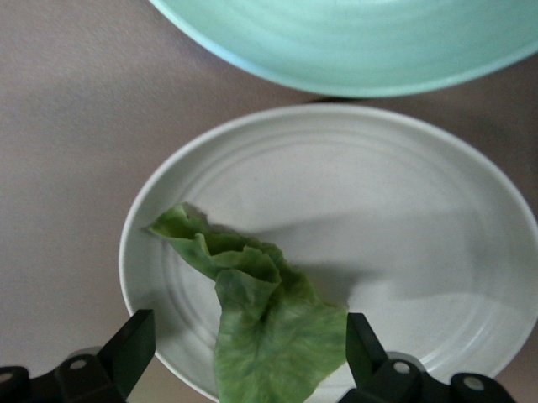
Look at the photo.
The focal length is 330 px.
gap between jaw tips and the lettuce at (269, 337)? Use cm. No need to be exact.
The gap is 2 centimeters.
